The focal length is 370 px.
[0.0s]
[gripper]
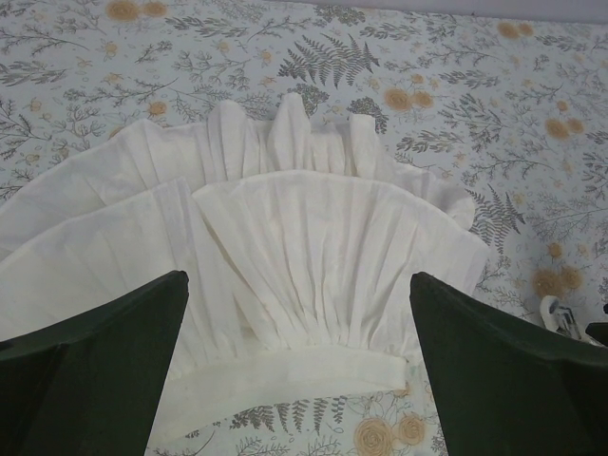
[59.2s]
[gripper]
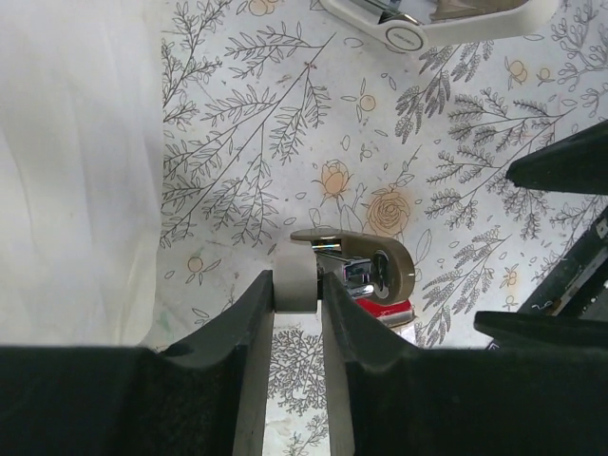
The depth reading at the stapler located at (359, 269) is 0.147 m.
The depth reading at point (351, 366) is 0.061 m.
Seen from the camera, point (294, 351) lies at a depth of 0.218 m.
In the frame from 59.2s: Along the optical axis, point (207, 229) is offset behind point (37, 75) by 0.049 m.
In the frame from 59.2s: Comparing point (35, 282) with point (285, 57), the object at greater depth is point (285, 57).
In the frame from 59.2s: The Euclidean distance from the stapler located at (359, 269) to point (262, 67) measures 0.122 m.
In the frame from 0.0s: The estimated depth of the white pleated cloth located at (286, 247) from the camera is 0.368 m.
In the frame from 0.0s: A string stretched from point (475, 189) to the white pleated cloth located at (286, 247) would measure 0.283 m.
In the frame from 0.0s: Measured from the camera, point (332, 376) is 0.344 m away.
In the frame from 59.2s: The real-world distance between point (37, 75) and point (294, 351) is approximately 0.184 m.
